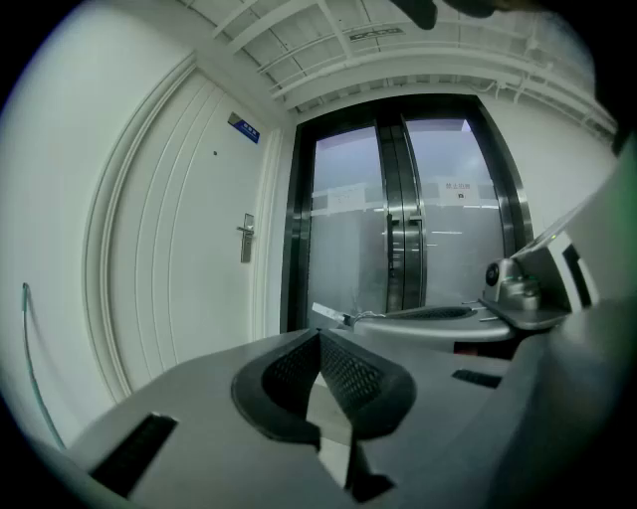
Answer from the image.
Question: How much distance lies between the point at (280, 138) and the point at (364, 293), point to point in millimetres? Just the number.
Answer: 1485

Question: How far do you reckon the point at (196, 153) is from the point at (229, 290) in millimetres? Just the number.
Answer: 817

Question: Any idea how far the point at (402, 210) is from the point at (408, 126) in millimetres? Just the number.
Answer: 815

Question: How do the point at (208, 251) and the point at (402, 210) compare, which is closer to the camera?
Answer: point at (208, 251)

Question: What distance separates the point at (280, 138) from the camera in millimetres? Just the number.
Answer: 1117

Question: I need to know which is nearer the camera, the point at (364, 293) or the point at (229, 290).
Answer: point at (229, 290)

